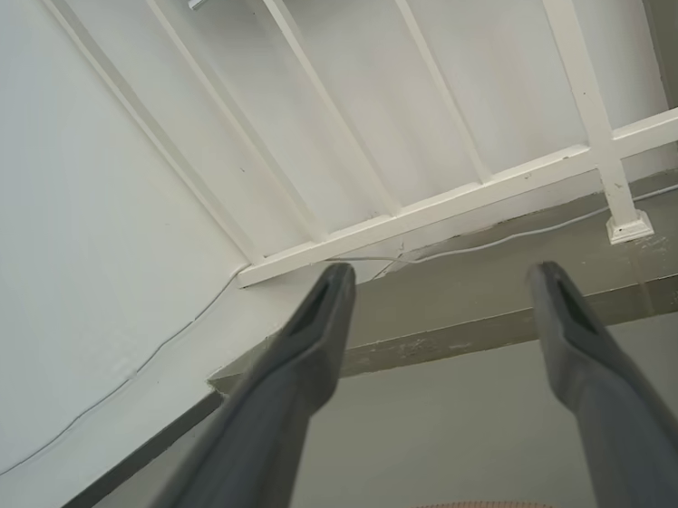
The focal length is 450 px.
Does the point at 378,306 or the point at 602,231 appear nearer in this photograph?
the point at 602,231

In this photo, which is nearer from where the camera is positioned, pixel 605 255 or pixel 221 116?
pixel 605 255

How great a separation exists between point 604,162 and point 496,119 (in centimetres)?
31.1

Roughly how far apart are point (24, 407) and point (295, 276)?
0.606 metres

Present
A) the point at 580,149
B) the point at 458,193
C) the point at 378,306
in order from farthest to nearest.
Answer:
the point at 378,306 → the point at 458,193 → the point at 580,149

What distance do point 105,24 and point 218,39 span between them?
20.9 centimetres

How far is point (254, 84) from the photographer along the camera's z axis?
105.4cm

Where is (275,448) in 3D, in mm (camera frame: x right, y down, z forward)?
(-9, 29, 69)

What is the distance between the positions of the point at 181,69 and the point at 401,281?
63.2 centimetres

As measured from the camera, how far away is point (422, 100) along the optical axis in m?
0.938

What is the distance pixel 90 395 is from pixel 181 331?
0.221 m

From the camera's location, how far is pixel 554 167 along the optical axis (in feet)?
2.193

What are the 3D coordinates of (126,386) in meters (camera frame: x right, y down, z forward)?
(-0.463, 0.293, 1.090)

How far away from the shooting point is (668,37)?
25.52 inches

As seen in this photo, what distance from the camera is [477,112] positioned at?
2.976 ft

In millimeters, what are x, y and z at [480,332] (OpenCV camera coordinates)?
(247, 140, 754)

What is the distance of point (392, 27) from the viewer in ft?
2.887

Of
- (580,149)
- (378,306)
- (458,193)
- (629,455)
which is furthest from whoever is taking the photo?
(378,306)

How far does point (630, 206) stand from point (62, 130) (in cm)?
104.1

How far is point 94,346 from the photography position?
1.048m

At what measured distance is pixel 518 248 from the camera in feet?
2.770

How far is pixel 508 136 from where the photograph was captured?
906 millimetres

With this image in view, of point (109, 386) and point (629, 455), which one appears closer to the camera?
point (629, 455)
